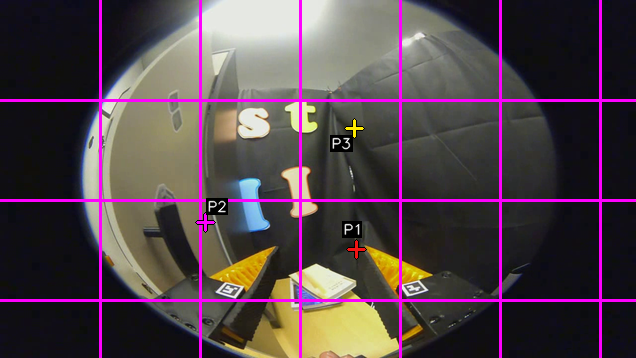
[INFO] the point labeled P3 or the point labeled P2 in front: the point labeled P2
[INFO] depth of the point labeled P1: 88.7 cm
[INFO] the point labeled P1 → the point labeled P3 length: 81.3 cm
